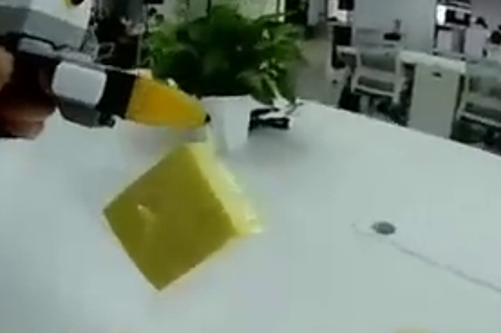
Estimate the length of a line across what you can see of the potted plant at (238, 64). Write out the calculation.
True size ≈ 24.7 cm
Opposite edges: (194, 18), (274, 102)
Size in pixels = √((274 − 194)² + (102 − 18)²) = 116 px
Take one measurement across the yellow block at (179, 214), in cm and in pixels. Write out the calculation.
True size ≈ 6.7 cm
Opposite edges: (152, 169), (205, 257)
Size in pixels = √((205 − 152)² + (257 − 169)²) = 103 px
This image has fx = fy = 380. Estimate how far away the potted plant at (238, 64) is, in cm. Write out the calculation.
Depth = focal length × true size / size in pixels = 380 × 24.7 / 116 = 80.9 cm
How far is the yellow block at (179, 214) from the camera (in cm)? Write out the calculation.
Depth = focal length × true size / size in pixels = 380 × 6.7 / 103 = 24.7 cm
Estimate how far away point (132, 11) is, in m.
5.673
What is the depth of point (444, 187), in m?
0.729
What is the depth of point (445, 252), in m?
0.520
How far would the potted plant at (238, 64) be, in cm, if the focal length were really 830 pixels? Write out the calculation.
Depth = focal length × true size / size in pixels = 830 × 24.7 / 116 = 176.7 cm
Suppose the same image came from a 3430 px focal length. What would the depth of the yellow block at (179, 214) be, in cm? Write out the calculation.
Depth = focal length × true size / size in pixels = 3430 × 6.7 / 103 = 223.1 cm
